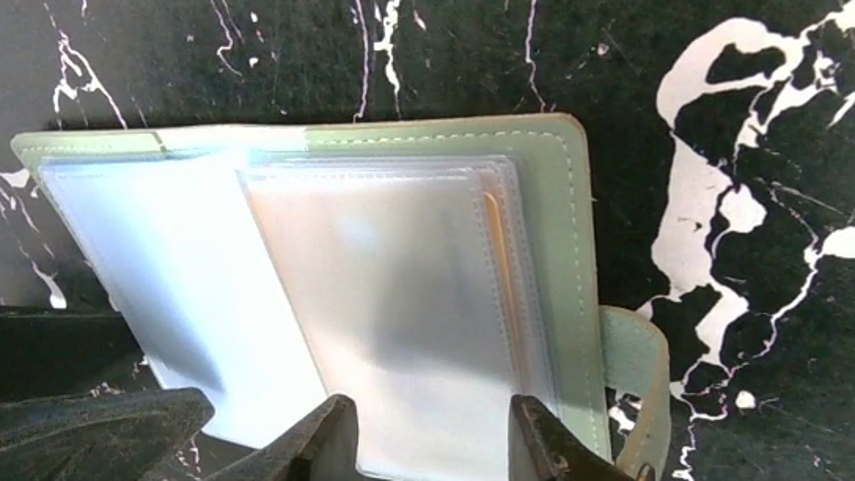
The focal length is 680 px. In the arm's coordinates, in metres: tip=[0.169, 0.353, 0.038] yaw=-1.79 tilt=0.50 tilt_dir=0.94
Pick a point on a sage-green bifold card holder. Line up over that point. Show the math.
Sage-green bifold card holder: pixel (352, 260)
Going straight down, the gripper lands at: (460, 365)
Offset right in the image ≈ -0.026 m
Offset up in the image ≈ 0.023 m
Image right, in the arm's axes = (cos(yaw), sin(yaw)) = (cos(-1.79), sin(-1.79)) = (-0.217, -0.976)
Image up, in the arm's axes = (-sin(yaw), cos(yaw)) = (0.976, -0.217)
Move = offset right × image right + offset up × image up = -0.026 × (-0.217, -0.976) + 0.023 × (0.976, -0.217) = (0.028, 0.020) m
Goal = tip + move = (0.169, 0.353) + (0.028, 0.020) = (0.197, 0.373) m
Length of the move = √(0.028² + 0.020²) = 0.034 m
Lined up before moving (within 0.02 m)? 0.034 ≥ 0.02, so no
